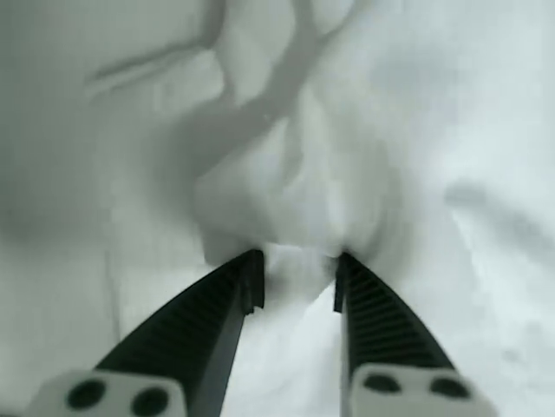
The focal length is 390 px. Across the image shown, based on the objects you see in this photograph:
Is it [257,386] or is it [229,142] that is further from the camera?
[257,386]

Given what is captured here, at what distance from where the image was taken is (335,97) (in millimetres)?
104

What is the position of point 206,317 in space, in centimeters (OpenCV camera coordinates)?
(-1.7, 2.8, 9.9)

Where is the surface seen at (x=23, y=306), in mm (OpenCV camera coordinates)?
(-85, 35, 134)

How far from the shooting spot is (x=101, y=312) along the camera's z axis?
0.136 meters

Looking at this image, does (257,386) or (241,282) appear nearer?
(241,282)

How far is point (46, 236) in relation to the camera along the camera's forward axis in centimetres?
12.3

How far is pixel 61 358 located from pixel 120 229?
0.062m

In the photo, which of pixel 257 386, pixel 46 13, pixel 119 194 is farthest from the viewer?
pixel 257 386

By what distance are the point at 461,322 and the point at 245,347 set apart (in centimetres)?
7.6

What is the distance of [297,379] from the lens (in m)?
0.150

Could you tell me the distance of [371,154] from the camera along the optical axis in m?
0.111

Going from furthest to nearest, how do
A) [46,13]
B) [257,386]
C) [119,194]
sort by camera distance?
1. [257,386]
2. [119,194]
3. [46,13]

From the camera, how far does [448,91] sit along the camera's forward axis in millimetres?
102

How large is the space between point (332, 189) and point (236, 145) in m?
0.031

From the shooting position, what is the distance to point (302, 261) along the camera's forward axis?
0.419 ft

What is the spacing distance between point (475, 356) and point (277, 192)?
0.096 m

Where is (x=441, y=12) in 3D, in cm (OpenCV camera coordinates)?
(4.0, -4.5, 9.4)

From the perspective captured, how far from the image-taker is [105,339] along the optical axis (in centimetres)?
14.1

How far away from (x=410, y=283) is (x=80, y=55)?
0.117 meters

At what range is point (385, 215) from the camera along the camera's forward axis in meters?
0.119

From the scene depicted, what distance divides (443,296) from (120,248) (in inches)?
4.17

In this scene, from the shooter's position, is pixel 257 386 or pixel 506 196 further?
pixel 257 386
